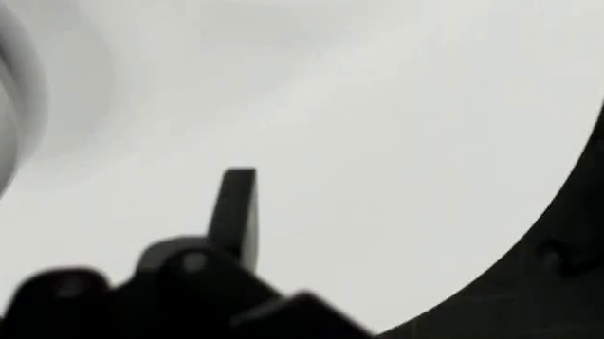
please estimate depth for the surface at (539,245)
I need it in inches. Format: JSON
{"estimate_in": 68.3}

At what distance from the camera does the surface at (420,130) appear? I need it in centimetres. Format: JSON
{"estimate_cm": 55.9}

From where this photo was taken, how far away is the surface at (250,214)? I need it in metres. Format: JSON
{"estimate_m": 0.138}

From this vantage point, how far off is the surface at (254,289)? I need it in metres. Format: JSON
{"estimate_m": 0.108}

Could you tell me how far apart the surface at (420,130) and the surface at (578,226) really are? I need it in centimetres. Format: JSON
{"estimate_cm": 140.1}

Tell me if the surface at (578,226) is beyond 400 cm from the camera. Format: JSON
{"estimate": false}

